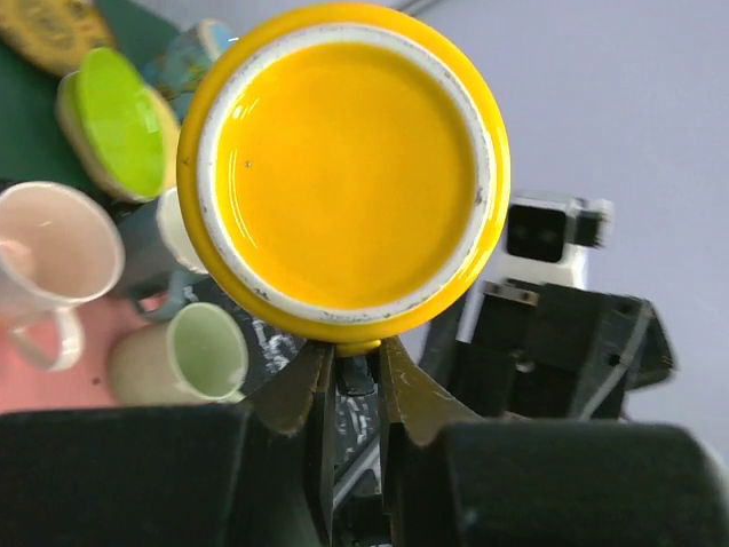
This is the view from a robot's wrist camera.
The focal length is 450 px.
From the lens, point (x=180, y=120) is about 59 cm away.
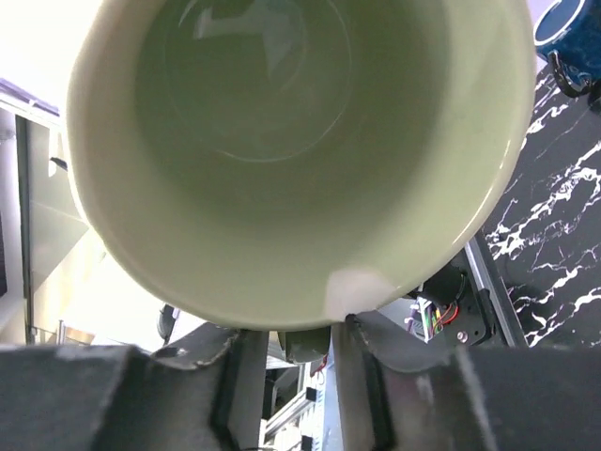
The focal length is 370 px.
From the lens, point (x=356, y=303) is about 10 cm away.
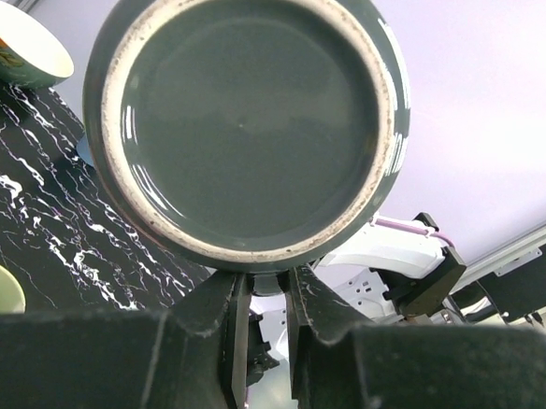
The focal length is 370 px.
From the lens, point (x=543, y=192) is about 75 cm away.
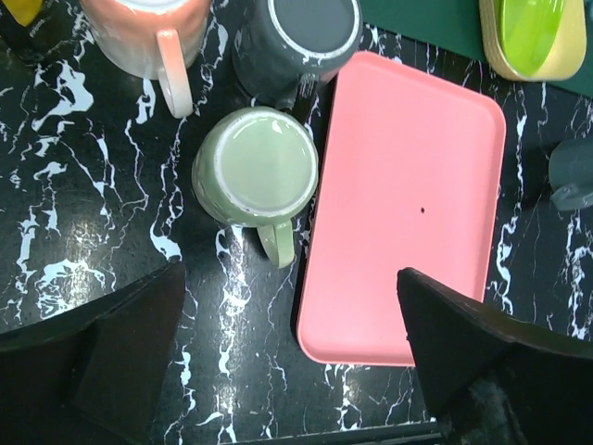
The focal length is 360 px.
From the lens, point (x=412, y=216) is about 39 cm away.
